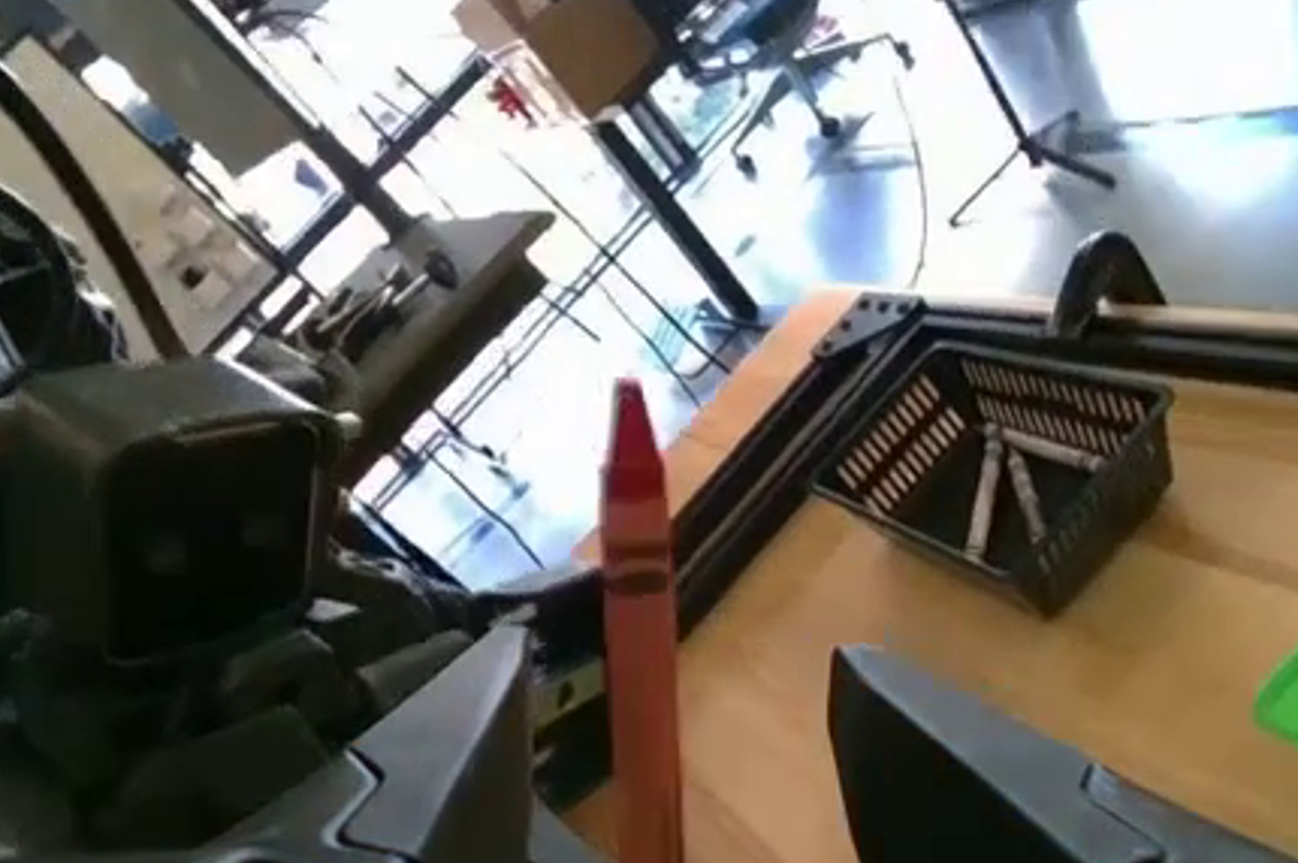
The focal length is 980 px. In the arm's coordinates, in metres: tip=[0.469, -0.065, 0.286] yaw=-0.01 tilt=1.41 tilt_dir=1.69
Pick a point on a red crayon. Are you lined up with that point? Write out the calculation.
Red crayon: at (638, 559)
Going straight down, the gripper lands: below the picture
Gap right in the picture: about 0.000 m
Gap up in the picture: about 0.011 m
Picture right, in the arm's axes = (cos(yaw), sin(yaw)) = (cos(-0.01), sin(-0.01)) = (1.000, -0.010)
Picture up, in the arm's axes = (-sin(yaw), cos(yaw)) = (0.010, 1.000)
Move = gap right * picture right + gap up * picture up = 0.000 * (1.000, -0.010) + 0.011 * (0.010, 1.000) = (0.000, 0.011) m
Goal = tip + move = (0.469, -0.065) + (0.000, 0.011) = (0.469, -0.054) m
Length of the move = sqrt(0.000^2 + 0.011^2) = 0.011 m
Lined up (within 0.02 m)? 0.011 < 0.02, so yes
